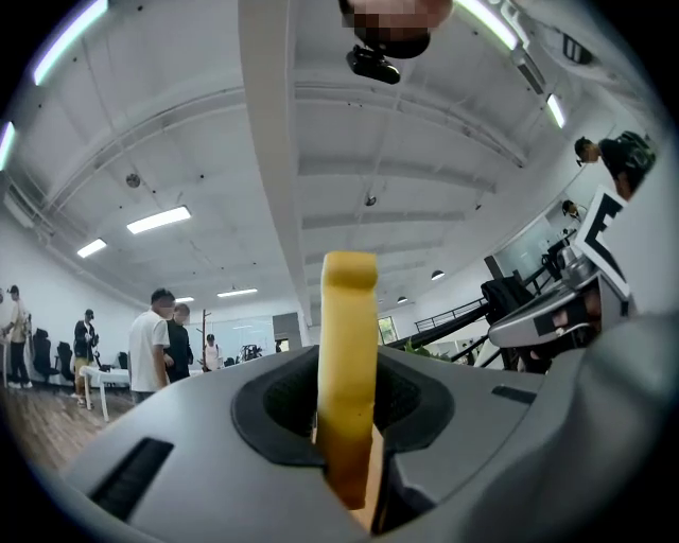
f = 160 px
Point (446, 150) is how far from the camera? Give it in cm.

Point (446, 150) sits about 244.6 cm away.

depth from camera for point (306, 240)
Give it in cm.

Approximately 421.4 cm.

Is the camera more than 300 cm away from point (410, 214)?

yes

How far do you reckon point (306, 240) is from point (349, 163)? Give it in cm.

Just about 226.0 cm.

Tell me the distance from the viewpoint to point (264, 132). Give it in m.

That's 0.694 m.

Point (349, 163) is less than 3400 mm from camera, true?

yes

